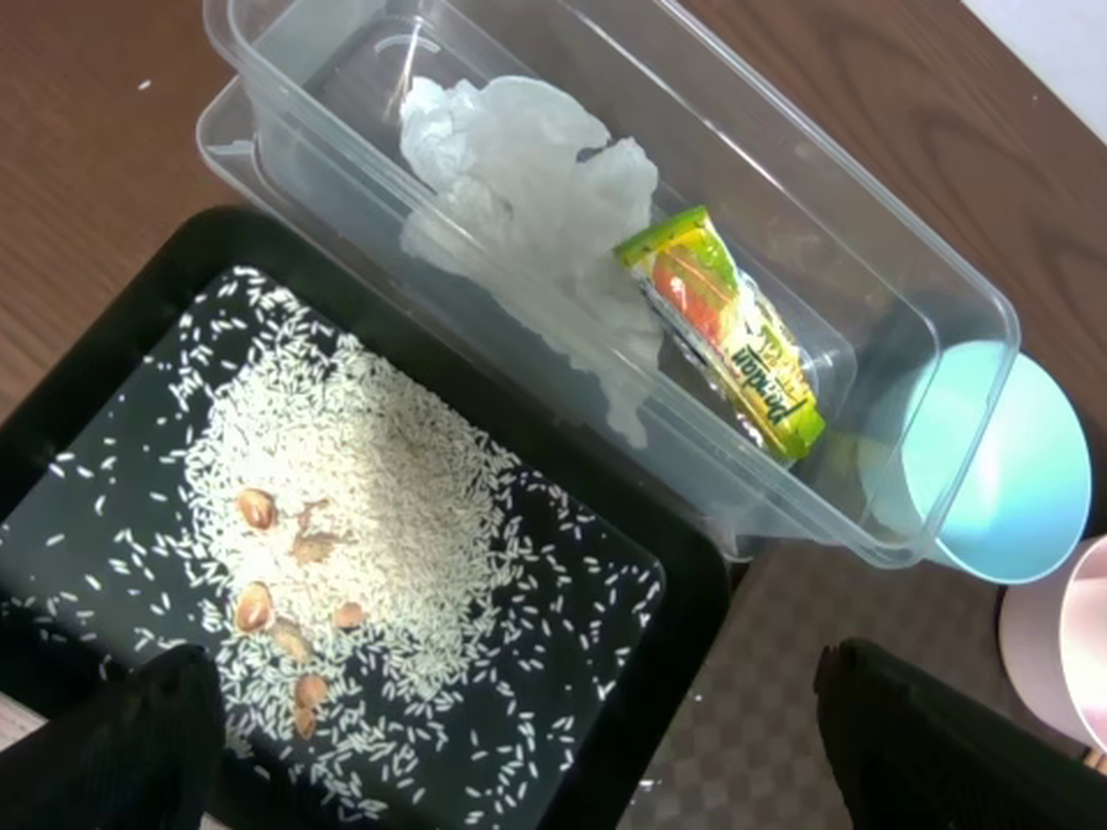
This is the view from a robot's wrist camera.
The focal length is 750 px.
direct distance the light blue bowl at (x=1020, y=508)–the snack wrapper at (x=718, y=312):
20 centimeters
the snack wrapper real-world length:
13 centimeters
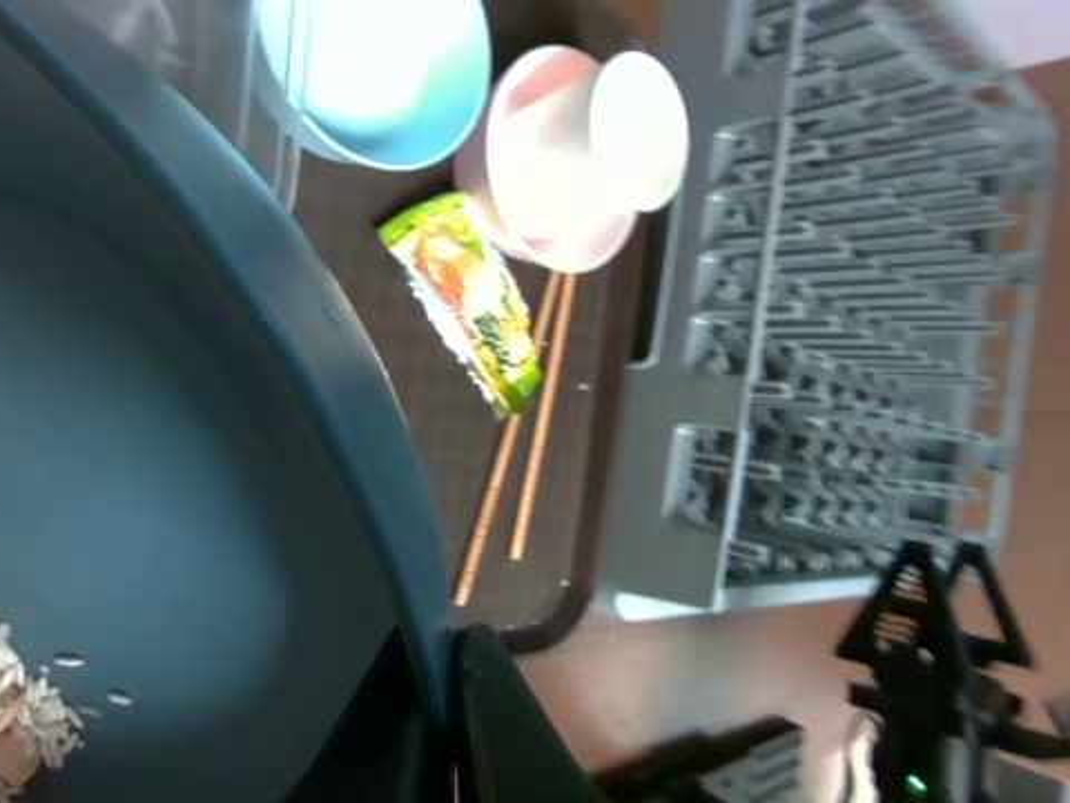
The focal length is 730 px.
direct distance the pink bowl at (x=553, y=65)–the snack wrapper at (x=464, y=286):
13 centimeters
